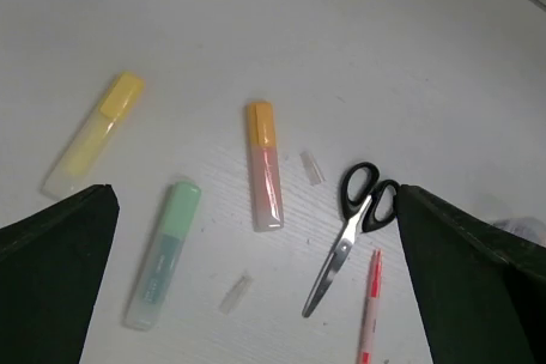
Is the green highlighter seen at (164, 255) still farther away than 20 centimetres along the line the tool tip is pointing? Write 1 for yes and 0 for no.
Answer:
0
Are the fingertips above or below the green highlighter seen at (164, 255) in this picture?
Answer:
Above.
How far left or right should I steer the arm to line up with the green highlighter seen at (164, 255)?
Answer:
Left: 8.0 centimetres.
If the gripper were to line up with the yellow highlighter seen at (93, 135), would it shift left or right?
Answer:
Left.
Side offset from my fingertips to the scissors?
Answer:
Right: 8.1 centimetres.
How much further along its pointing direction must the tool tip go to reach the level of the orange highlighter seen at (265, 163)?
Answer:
16.9 centimetres.
